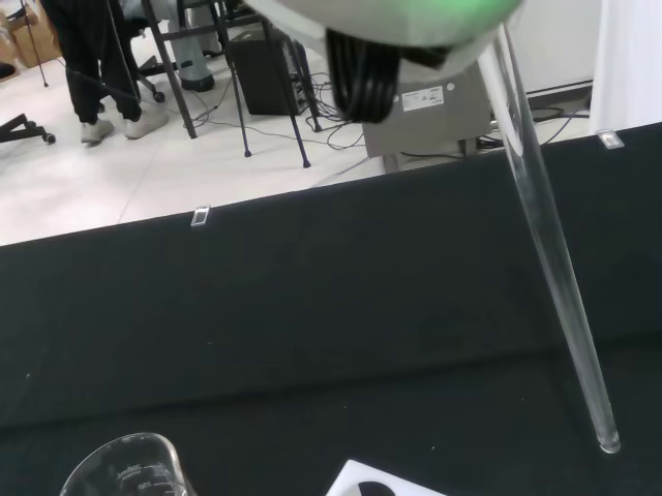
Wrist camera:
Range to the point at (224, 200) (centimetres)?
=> 246.5 cm or so.
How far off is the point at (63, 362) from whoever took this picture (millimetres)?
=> 612 mm or so.
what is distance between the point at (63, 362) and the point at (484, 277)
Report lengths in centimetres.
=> Around 40.8 cm, point to point.
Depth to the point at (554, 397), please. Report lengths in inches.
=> I'd estimate 18.0 in.
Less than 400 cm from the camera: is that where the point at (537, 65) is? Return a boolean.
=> true
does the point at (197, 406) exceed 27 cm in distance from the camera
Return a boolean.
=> true
